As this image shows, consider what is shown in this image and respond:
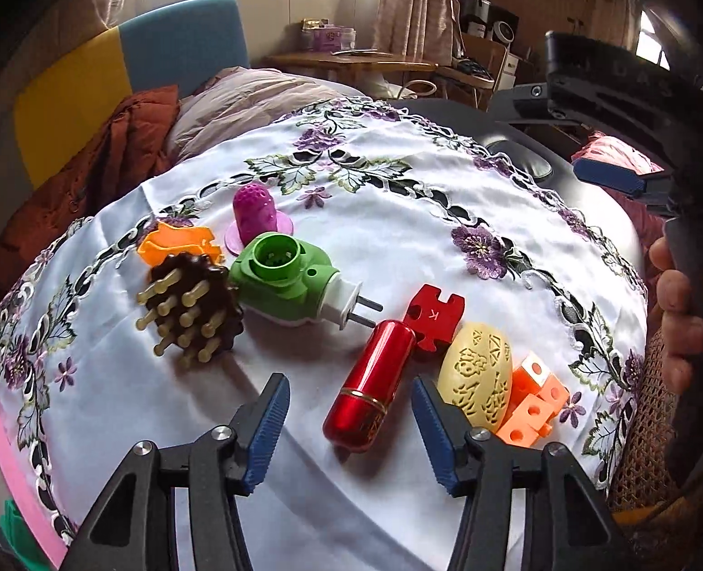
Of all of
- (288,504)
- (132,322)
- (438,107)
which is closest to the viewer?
(288,504)

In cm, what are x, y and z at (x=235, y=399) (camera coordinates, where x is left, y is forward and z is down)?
(6.4, 13.5, 6.1)

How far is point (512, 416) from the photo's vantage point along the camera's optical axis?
4.60 inches

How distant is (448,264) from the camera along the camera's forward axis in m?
0.203

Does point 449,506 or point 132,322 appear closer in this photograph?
point 449,506

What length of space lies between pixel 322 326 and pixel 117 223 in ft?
0.851

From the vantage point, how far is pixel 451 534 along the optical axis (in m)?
0.092

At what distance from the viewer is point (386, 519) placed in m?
0.100

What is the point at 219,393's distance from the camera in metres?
0.135

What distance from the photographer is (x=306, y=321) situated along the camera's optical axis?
166 millimetres

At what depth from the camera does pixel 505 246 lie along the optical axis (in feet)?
0.724

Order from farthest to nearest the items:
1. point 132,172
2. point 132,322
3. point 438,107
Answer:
1. point 438,107
2. point 132,172
3. point 132,322

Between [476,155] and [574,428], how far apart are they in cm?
34.9

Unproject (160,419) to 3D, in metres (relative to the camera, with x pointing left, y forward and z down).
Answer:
(0.111, 0.120, 0.075)

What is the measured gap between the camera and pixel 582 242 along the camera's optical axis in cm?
24.0

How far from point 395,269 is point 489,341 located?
0.085 metres

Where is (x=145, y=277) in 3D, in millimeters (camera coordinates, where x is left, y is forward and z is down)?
(165, 179, -10)

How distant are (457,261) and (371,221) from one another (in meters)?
0.077

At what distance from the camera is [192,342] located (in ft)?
0.416

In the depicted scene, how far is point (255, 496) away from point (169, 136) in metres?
0.603

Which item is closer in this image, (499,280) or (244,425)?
(244,425)

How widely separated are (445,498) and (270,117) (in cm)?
53.8

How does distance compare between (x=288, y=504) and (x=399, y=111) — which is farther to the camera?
(x=399, y=111)
